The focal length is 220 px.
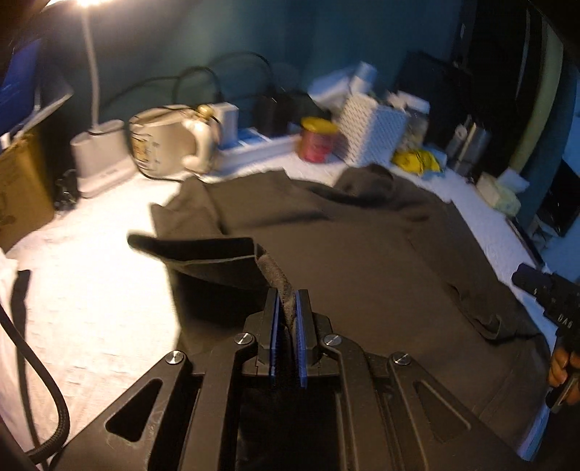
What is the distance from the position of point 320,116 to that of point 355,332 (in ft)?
1.12

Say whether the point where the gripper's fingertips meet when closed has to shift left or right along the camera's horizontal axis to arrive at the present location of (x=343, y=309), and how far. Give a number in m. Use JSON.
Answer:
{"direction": "right", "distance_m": 0.044}

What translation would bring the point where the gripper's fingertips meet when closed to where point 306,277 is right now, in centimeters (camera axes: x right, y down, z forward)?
(1.5, -0.4, 5.4)

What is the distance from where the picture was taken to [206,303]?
0.478 ft

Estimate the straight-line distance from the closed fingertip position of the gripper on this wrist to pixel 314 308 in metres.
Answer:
0.04

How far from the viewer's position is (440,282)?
200 mm

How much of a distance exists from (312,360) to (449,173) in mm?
562

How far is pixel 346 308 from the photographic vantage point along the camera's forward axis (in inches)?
6.68

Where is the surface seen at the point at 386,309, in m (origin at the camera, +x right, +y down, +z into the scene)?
(0.085, 0.060, 0.173)

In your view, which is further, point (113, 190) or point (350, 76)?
point (350, 76)

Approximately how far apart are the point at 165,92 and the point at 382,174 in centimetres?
34.2

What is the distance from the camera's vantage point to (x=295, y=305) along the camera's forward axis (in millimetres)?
104

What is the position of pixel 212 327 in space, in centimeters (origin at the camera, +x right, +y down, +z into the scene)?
(-5.1, 5.9, 13.6)

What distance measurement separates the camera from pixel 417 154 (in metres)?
0.35

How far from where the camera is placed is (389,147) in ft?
1.09

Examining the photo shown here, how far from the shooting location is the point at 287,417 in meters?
0.11

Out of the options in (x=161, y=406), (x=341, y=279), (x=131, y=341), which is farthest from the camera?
(x=341, y=279)

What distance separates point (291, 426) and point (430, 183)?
0.44 metres

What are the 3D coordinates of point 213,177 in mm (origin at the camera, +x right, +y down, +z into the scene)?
(-97, -81, 271)

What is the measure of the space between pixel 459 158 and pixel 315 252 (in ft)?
1.65

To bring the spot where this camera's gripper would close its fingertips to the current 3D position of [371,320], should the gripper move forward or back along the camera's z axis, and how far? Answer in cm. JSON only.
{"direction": "forward", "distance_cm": 3.4}

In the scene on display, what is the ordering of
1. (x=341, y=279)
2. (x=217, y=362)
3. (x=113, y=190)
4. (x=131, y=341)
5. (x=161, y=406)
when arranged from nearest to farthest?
(x=161, y=406), (x=217, y=362), (x=131, y=341), (x=341, y=279), (x=113, y=190)

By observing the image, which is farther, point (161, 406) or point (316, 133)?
point (316, 133)

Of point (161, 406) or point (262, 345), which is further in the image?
point (262, 345)

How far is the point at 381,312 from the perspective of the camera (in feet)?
0.56

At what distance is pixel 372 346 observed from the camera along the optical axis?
0.15m

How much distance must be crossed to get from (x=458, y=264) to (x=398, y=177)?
135 mm
